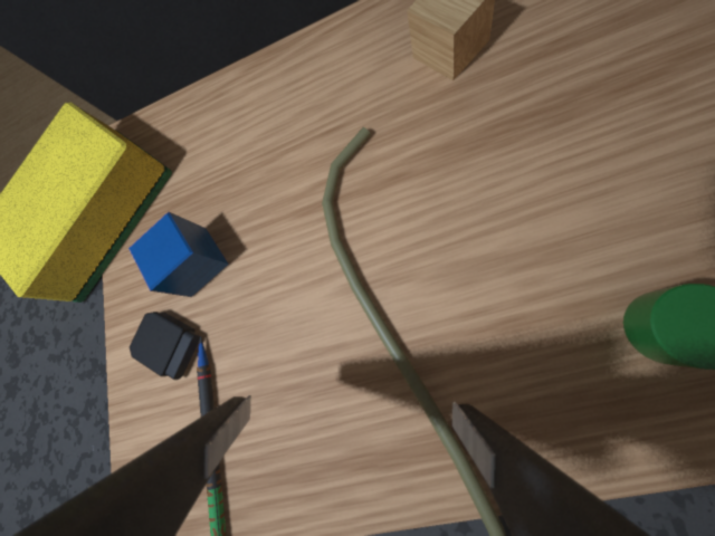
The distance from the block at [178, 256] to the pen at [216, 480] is 12.1 centimeters.
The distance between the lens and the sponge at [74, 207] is 19.9 centimeters.
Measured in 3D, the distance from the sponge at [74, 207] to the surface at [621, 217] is 29.9 centimeters.
